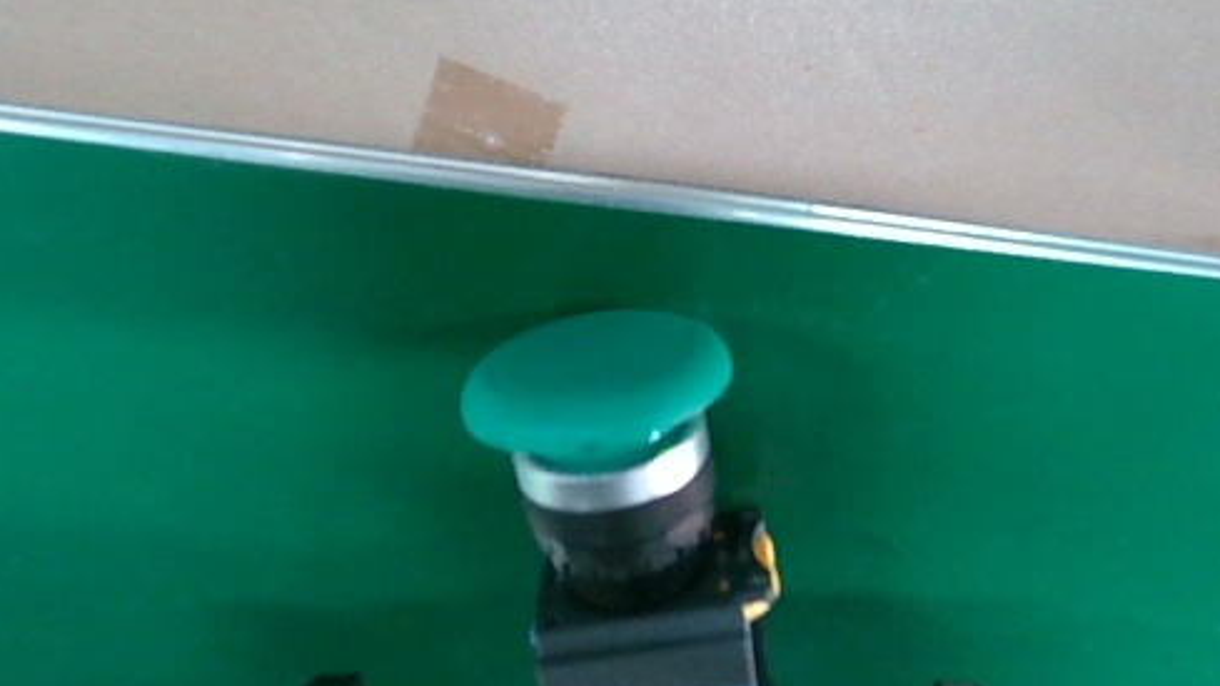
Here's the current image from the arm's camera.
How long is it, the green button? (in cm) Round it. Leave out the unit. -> 4
